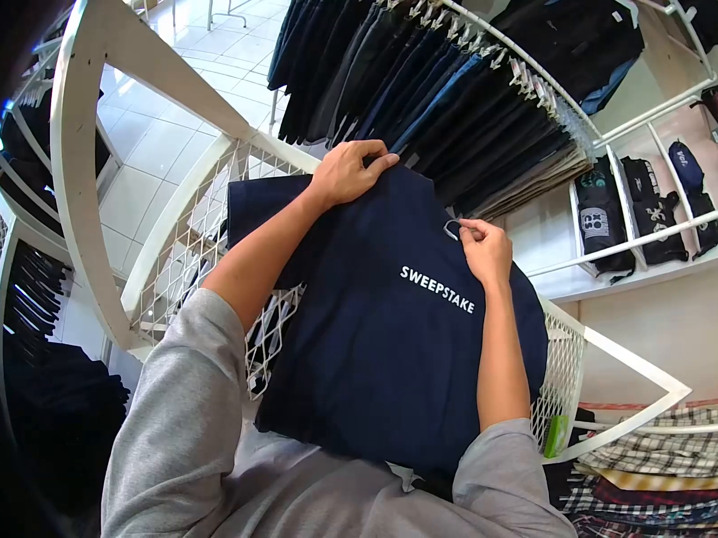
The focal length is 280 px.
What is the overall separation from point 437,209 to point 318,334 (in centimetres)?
28.6

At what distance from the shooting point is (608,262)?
34.59 inches

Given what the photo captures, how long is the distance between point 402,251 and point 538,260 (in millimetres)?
1680

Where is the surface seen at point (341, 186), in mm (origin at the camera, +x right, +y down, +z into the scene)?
(-25, -110, 361)

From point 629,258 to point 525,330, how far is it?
0.983m

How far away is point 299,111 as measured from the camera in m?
1.132

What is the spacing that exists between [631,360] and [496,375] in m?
0.417

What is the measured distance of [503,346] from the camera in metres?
0.346

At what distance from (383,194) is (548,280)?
148.1cm

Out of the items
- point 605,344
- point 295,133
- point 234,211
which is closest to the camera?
point 234,211

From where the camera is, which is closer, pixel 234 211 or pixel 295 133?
pixel 234 211

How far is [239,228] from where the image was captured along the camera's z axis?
367mm

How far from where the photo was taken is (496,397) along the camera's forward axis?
33.7 centimetres

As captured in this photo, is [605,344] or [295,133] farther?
[295,133]

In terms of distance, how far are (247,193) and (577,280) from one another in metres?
1.635

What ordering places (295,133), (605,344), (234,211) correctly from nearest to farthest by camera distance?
(234,211) → (605,344) → (295,133)

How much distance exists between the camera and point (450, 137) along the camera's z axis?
1.091 metres

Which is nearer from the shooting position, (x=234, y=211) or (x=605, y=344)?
(x=234, y=211)

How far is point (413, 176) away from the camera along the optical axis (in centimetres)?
42.8

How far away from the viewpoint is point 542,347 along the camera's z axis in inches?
18.50

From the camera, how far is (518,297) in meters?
0.473

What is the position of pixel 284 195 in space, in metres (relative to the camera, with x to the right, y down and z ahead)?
(-0.118, -0.112, 0.410)

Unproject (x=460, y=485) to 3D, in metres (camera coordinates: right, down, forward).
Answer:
(0.123, 0.296, 0.270)
